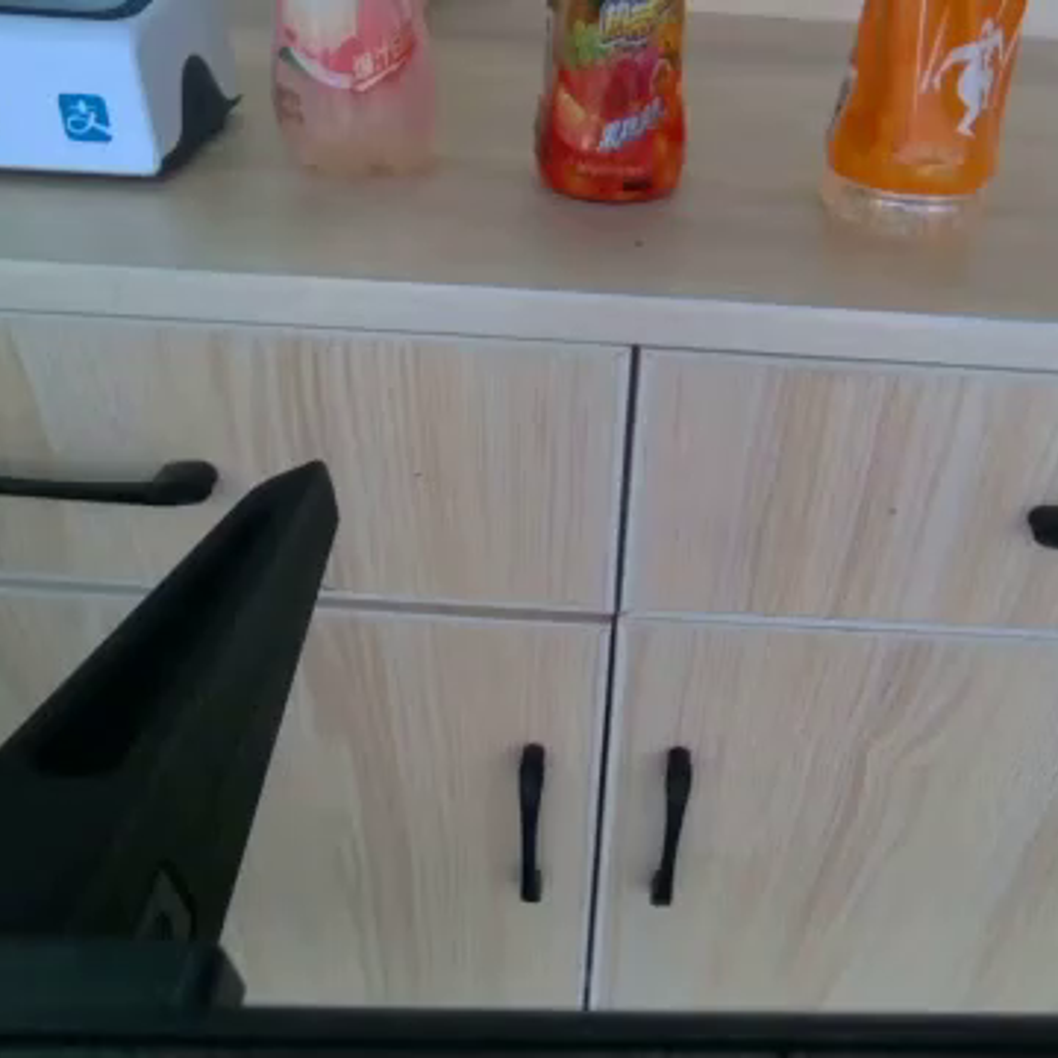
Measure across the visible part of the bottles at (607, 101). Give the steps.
Physical size ≈ 5.1 cm
Edges: (542, 101), (683, 101)
Apparent size = 683 - 542 = 141 px
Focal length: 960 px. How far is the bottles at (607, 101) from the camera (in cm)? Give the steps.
Distance from the camera = focal length · physical size / apparent size = 960 · 5.1 / 141 = 34.7 cm
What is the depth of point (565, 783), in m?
0.457
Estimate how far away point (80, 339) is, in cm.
29.4
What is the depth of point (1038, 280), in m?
0.336
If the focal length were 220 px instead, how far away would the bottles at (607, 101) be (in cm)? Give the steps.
Distance from the camera = focal length · physical size / apparent size = 220 · 5.1 / 141 = 8.0 cm
